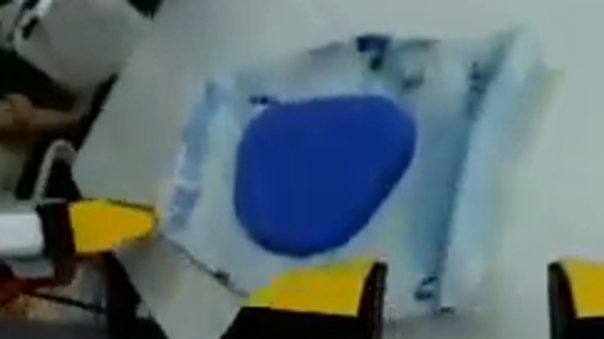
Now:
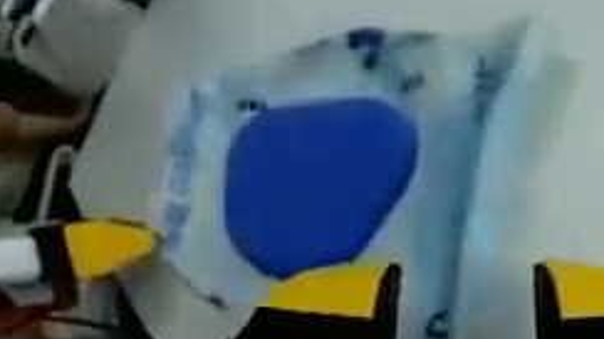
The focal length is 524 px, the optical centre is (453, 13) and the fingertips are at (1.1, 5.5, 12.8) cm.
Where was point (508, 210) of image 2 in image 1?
[495, 198]
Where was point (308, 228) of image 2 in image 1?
[312, 211]
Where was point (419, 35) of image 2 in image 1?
[422, 42]
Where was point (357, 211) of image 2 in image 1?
[358, 196]
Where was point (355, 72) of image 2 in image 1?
[361, 73]
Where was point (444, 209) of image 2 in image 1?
[436, 194]
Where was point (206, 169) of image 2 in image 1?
[217, 156]
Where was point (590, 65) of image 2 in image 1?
[572, 75]
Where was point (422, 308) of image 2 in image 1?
[412, 278]
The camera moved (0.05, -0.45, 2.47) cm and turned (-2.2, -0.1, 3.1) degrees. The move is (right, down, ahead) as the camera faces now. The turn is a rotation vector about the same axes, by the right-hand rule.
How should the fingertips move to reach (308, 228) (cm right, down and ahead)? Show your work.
In image 1: (312, 211)
Lens distortion: too large to triangulate
Depth by eye ≈ 17.3 cm
Right of the camera ≈ -5.3 cm
Down from the camera ≈ 7.8 cm
Offset = (right, down, depth) − fingertips = (-5.3, 7.8, 17.3) − (1.1, 5.5, 12.8) = (-6.4, 2.3, 4.5) cm
Between the fingers? no
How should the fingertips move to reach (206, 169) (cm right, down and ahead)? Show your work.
In image 1: (217, 156)
Lens distortion: too large to triangulate
Depth by eye ≈ 23.2 cm
Right of the camera ≈ -12.3 cm
Down from the camera ≈ 7.8 cm
Offset = (right, down, depth) − fingertips = (-12.3, 7.8, 23.2) − (1.1, 5.5, 12.8) = (-13.4, 2.3, 10.4) cm
Between the fingers? no
